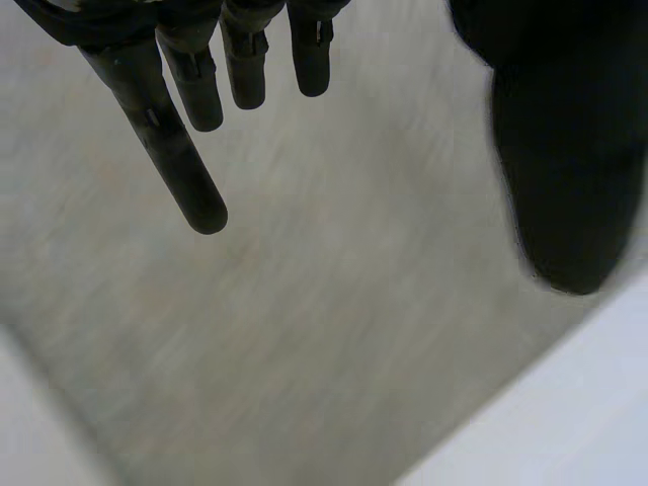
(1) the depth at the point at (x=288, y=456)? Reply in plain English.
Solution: From the viewpoint of this photo, the point at (x=288, y=456) is 55.1 cm away.
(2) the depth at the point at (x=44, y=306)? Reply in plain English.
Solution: From the viewpoint of this photo, the point at (x=44, y=306) is 52.2 cm away.
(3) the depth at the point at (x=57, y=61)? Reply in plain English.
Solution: From the viewpoint of this photo, the point at (x=57, y=61) is 54.3 cm away.
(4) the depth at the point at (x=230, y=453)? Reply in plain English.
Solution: From the viewpoint of this photo, the point at (x=230, y=453) is 54.1 cm away.
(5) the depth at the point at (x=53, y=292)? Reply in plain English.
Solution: From the viewpoint of this photo, the point at (x=53, y=292) is 52.4 cm away.
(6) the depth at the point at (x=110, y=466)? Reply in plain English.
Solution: From the viewpoint of this photo, the point at (x=110, y=466) is 51.8 cm away.
